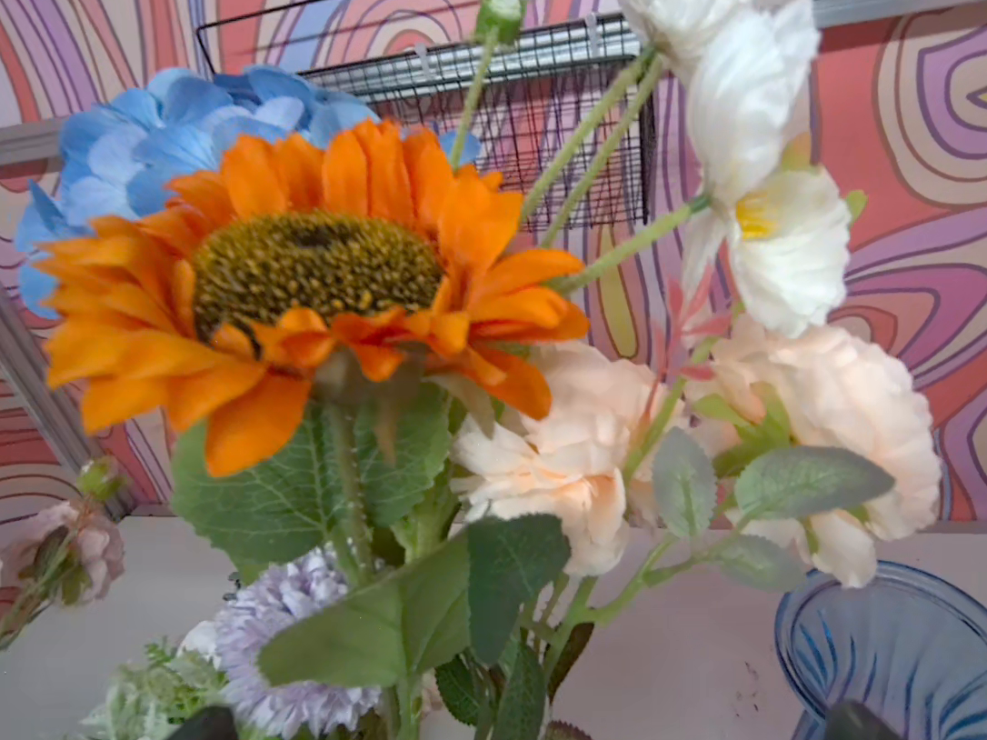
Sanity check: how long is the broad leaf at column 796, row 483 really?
3.5 cm.
